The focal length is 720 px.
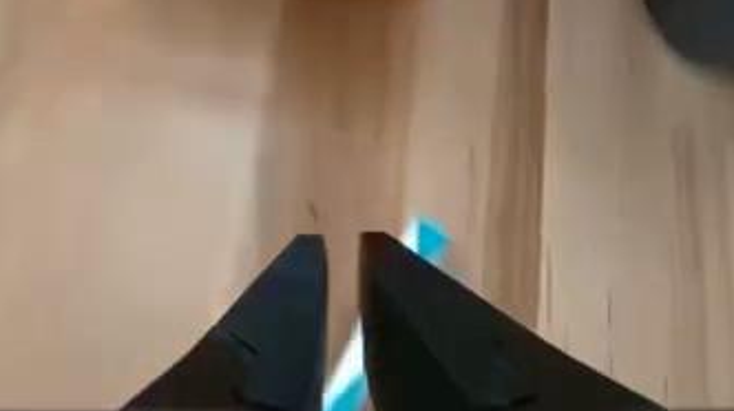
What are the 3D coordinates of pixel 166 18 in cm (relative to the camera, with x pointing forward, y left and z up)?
(18.8, 5.5, 5.1)

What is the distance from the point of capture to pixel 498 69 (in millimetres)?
226

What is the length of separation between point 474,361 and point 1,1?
0.160 m

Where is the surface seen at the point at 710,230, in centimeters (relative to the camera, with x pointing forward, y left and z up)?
(24.4, -10.9, -0.7)

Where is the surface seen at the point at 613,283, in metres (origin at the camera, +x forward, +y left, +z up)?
(0.225, -0.072, -0.023)

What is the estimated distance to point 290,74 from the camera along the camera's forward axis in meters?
0.199

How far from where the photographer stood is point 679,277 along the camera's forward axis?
0.770 feet

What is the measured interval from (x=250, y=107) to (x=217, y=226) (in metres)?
0.034

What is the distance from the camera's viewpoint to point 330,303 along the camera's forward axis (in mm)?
190

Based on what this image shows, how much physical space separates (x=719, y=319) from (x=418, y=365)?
18.9cm

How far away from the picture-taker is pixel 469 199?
0.697 ft

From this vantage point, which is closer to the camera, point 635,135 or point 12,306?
point 12,306

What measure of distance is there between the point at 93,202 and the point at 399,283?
0.361 ft

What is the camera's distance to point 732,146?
0.255m

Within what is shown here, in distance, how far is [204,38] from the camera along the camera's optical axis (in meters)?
0.191

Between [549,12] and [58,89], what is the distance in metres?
0.156

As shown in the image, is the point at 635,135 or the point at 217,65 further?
the point at 635,135

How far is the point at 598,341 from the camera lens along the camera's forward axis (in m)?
0.218

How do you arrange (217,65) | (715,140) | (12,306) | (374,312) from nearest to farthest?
1. (374,312)
2. (12,306)
3. (217,65)
4. (715,140)

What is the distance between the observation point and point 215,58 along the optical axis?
19.1cm

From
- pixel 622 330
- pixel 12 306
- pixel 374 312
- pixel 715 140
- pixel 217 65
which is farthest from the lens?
pixel 715 140

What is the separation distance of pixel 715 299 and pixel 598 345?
1.87 inches
